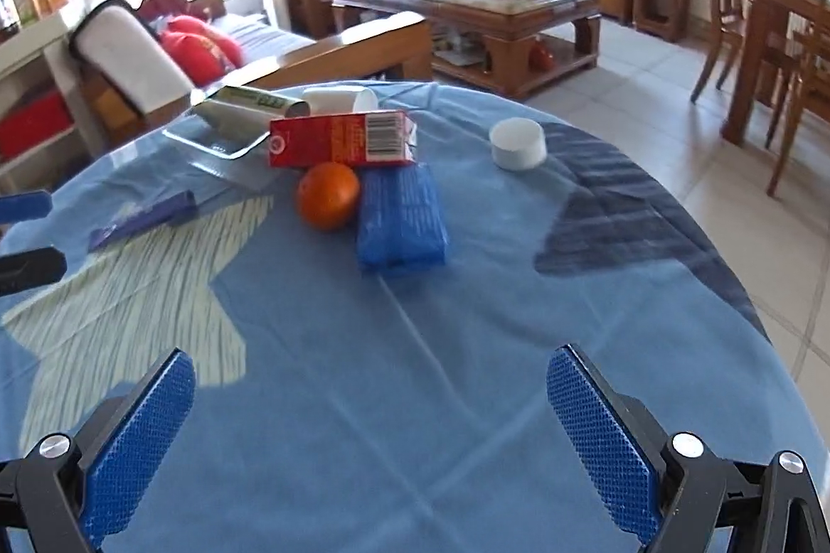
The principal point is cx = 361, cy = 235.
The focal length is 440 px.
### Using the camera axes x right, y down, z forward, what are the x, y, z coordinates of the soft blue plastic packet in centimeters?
(1.7, -1.0, 22.7)

